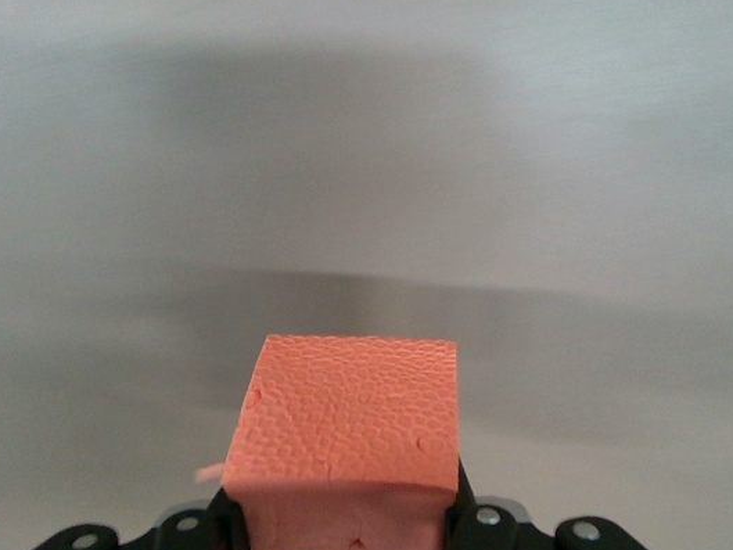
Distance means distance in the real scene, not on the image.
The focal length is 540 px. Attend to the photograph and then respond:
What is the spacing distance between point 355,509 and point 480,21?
0.177 metres

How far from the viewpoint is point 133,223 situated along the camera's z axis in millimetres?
250

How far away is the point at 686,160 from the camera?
0.209m

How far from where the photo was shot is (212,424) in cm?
28.2

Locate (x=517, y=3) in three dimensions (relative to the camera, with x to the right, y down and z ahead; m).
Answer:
(0.057, -0.103, 0.199)

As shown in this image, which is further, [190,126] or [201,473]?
[201,473]

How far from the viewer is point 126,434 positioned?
0.291 meters

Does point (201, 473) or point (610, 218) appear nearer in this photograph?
point (610, 218)

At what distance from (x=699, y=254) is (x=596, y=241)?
43mm

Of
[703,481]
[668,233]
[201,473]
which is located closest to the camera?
[668,233]

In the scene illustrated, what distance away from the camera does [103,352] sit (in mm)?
275

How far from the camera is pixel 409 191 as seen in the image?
22.8 centimetres

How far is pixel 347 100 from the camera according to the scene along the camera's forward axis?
0.719 feet

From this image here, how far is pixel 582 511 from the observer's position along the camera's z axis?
27.2cm

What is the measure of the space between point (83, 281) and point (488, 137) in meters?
0.201

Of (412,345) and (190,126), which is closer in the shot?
(412,345)

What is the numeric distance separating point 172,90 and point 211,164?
3.3 cm

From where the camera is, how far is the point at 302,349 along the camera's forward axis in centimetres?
16.2

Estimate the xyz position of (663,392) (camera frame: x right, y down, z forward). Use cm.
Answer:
(13.8, 5.5, 24.4)

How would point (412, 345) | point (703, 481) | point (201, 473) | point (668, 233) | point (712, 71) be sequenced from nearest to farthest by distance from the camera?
point (412, 345) < point (712, 71) < point (668, 233) < point (703, 481) < point (201, 473)

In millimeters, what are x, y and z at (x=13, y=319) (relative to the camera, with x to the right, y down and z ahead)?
(-178, 22, 275)

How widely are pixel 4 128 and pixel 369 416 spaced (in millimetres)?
217

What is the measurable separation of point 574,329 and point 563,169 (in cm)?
7.3
